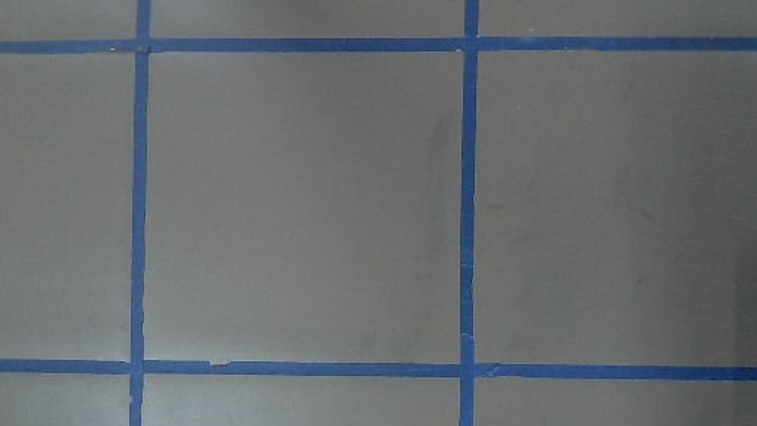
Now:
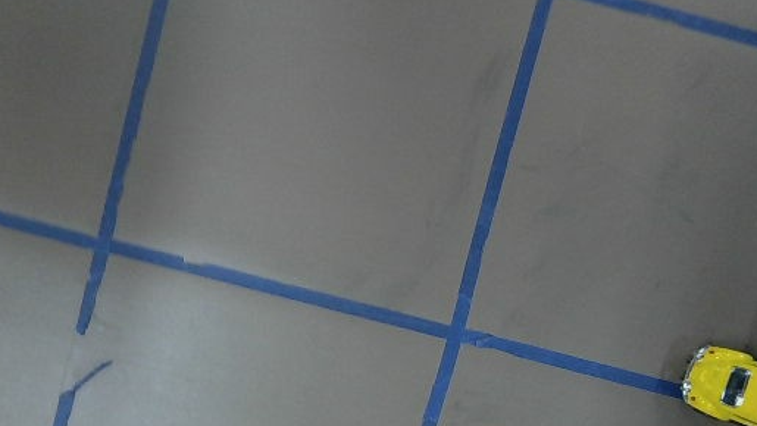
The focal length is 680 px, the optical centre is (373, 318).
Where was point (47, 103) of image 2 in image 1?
[62, 257]
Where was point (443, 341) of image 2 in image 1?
[457, 380]
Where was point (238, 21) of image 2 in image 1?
[210, 146]
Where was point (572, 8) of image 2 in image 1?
[496, 59]
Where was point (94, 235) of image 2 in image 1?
[127, 361]
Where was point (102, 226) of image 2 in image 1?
[132, 352]
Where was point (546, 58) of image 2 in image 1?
[484, 108]
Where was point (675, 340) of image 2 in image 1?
[669, 326]
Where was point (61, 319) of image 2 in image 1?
out of view
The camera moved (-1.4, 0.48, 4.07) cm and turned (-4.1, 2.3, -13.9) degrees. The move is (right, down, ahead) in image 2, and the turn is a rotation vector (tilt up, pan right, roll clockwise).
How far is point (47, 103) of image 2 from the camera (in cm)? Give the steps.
Match in image 1: (62, 257)
Lens distortion: small
With the camera's turn undone = (62, 257) rotated by (4.1, -2.3, 13.9) degrees = (55, 127)
Disparity in y = 127 - 103 = 24 px
Pixels from centre = 127 - 318 = -191 px
Depth = (focal length * move down - pixels from centre * move ahead) / disparity = (680 * 0.48 - (-191) * 4.07) / 24 = (326.4 - (-777.37)) / 24 = 1103.77 / 24 = 46.0 cm
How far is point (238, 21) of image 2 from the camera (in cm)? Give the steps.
Match in image 1: (210, 146)
Lens distortion: small
With the camera's turn undone = (210, 146) rotated by (4.1, -2.3, 13.9) degrees = (231, 53)
Disparity in y = 53 - 21 = 32 px
Pixels from centre = 53 - 318 = -265 px
Depth = (focal length * move down - pixels from centre * move ahead) / disparity = (680 * 0.48 - (-265) * 4.07) / 32 = (326.4 - (-1078.55)) / 32 = 1404.95 / 32 = 43.9 cm
